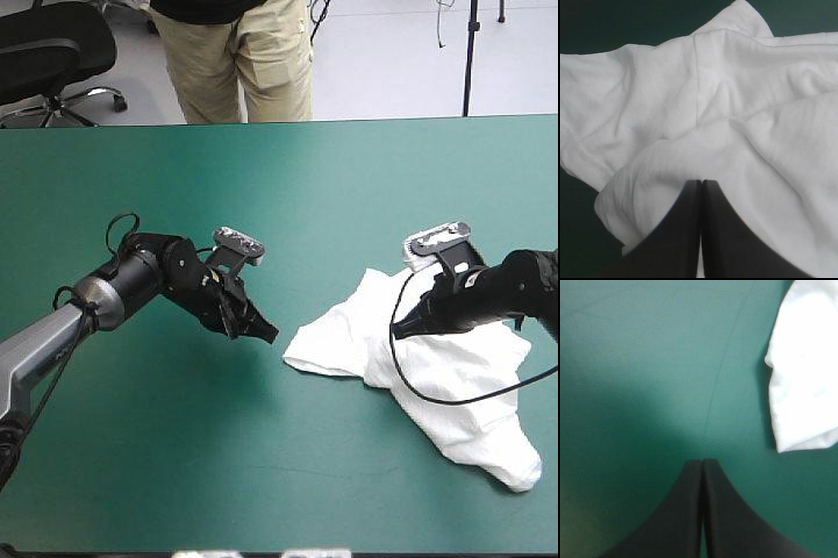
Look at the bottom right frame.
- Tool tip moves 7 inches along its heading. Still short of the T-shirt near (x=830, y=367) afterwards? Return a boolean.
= false
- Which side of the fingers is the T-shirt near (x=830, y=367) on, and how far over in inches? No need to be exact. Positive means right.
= +3
